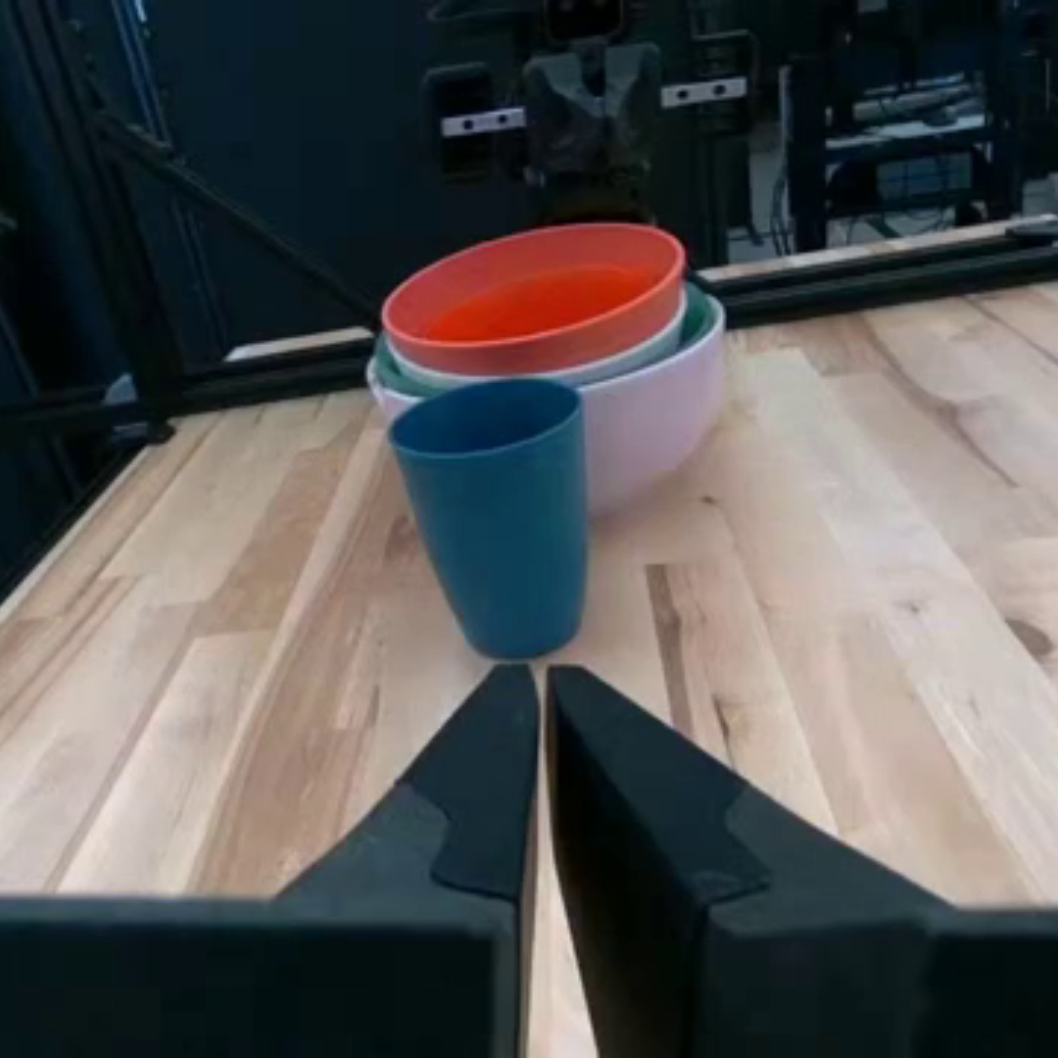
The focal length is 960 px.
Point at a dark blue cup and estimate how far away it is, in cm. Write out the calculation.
Position in the image: (489, 515)
Edges: (417, 525), (587, 516)
Apparent size = sqrt((587 - 417)^2 + (525 - 516)^2) = 170 px
Real size ≈ 6.8 cm
Depth = focal length * real size / apparent size = 960 * 6.8 / 170 = 38.4 cm
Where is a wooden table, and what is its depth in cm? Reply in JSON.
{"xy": [974, 589], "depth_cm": 38.8}
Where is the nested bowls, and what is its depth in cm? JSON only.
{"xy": [645, 412], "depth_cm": 43.0}
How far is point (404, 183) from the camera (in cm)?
148.6
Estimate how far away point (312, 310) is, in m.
1.603
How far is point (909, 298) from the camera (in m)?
0.703
